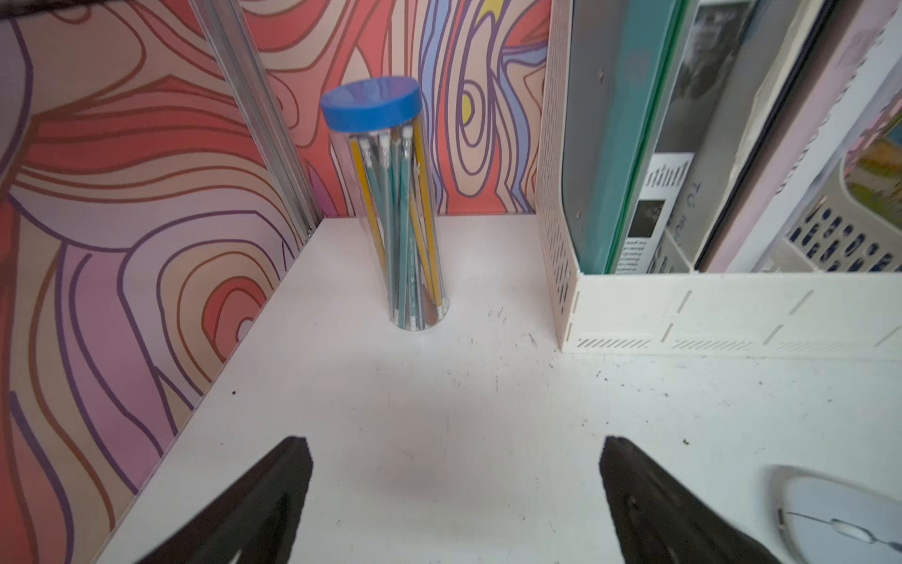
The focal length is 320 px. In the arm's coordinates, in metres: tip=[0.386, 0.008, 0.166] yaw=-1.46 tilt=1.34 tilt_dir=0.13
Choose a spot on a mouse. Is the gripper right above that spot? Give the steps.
Mouse: at (825, 523)
Spot straight below the gripper: below the image
Offset right in the image ≈ 0.205 m
Offset up in the image ≈ 0.013 m
Image right, in the arm's axes = (cos(yaw), sin(yaw)) = (cos(-1.46), sin(-1.46)) = (0.111, -0.994)
Image up, in the arm's axes = (-sin(yaw), cos(yaw)) = (0.994, 0.111)
Move = offset right * image right + offset up * image up = 0.205 * (0.111, -0.994) + 0.013 * (0.994, 0.111) = (0.036, -0.202) m
Goal = tip + move = (0.386, 0.008) + (0.036, -0.202) = (0.422, -0.194) m
Length of the move = sqrt(0.036^2 + (-0.202)^2) = 0.205 m
Lined up (within 0.02 m)? 0.205 >= 0.02, so no
